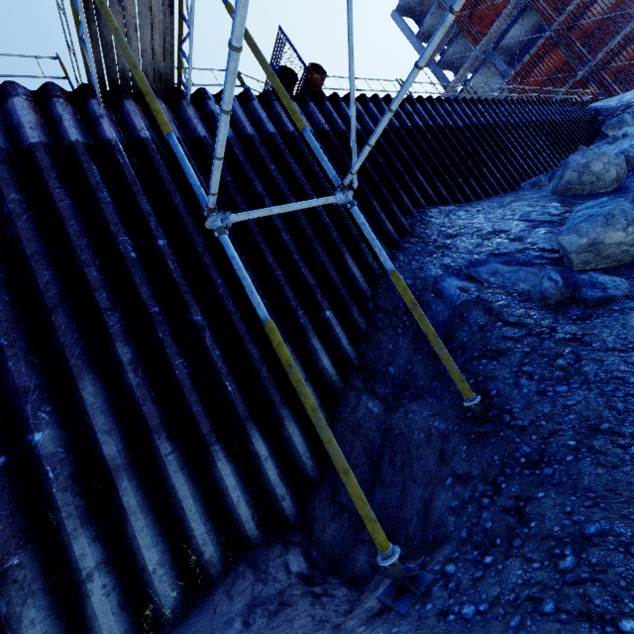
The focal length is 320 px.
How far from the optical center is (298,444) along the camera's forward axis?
4.41 metres

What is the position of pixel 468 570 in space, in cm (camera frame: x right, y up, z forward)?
(96, -161, 202)

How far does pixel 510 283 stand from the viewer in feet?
15.1

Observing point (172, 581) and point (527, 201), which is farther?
point (527, 201)

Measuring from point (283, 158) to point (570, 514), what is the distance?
22.2 ft

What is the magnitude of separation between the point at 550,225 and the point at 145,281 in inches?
268

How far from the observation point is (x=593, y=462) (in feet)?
6.84

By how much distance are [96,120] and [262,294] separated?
394 centimetres

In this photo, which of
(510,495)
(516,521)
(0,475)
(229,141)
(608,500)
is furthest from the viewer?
(229,141)

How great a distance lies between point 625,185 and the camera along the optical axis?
6250mm

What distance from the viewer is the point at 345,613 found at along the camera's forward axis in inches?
102

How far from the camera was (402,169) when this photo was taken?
7.95 meters

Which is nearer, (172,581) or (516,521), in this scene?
(516,521)

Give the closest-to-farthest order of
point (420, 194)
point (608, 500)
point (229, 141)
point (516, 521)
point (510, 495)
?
1. point (608, 500)
2. point (516, 521)
3. point (510, 495)
4. point (229, 141)
5. point (420, 194)

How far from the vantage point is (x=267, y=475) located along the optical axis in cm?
411

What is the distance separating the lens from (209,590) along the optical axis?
3.43 meters

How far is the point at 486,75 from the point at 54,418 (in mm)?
41627

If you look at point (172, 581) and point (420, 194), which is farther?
point (420, 194)

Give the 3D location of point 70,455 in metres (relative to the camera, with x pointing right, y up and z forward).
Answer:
(-2.72, -1.53, 3.51)

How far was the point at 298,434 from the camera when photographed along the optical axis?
4461 millimetres

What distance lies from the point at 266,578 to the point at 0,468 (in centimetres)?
295

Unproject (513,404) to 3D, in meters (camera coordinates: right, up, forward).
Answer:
(1.83, -0.81, 2.95)

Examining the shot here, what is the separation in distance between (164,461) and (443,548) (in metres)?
3.06
